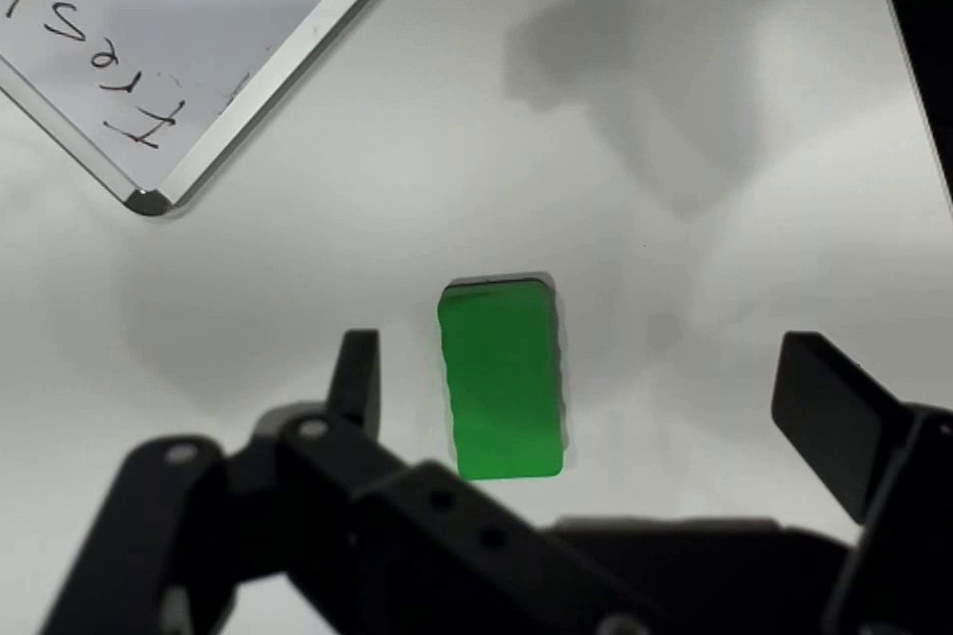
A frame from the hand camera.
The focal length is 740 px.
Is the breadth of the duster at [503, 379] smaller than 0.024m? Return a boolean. False
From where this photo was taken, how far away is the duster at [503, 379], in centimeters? That's 37.1cm.
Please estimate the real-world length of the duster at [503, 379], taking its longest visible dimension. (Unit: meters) Approximately 0.108m.
